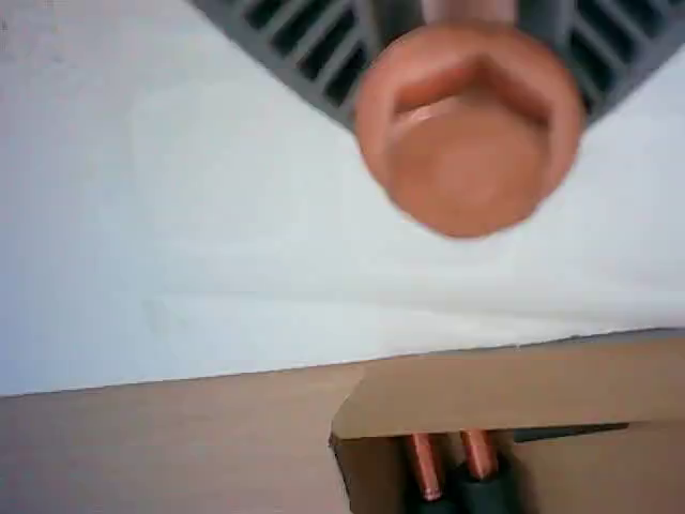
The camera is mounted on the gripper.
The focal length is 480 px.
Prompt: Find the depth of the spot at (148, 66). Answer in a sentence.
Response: The camera sees the spot at (148, 66) at a depth of 21.2 centimeters.

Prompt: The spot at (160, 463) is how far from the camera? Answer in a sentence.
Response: The camera is separated from the spot at (160, 463) by 23.3 centimeters.

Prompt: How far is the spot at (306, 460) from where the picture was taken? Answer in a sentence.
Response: From the lens, the spot at (306, 460) is about 23.2 centimeters away.

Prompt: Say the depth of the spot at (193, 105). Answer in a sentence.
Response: As far as I can tell, the spot at (193, 105) is 21.2 centimeters from the camera.

